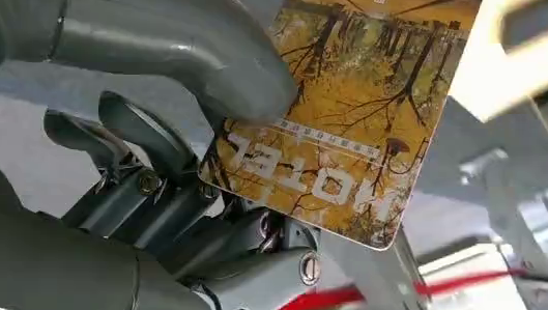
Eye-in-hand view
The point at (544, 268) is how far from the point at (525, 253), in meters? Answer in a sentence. Measured in 3D, the distance from the point at (525, 253) to the point at (544, 268) is 0.14 metres.
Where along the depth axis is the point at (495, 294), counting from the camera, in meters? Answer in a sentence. From the lens, the point at (495, 294) is about 6.73 metres away.
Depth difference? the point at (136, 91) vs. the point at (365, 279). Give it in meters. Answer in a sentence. From the camera, the point at (136, 91) is more distant than the point at (365, 279) by 0.28 metres.
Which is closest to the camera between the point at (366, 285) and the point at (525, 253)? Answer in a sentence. Between the point at (366, 285) and the point at (525, 253), the one closer to the camera is the point at (366, 285).
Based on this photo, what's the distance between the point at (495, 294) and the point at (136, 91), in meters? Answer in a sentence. The vector from the point at (495, 294) to the point at (136, 91) has a length of 6.87 metres.
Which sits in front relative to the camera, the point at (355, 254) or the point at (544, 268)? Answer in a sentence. When the point at (355, 254) and the point at (544, 268) are compared by distance to the camera, the closer is the point at (355, 254).
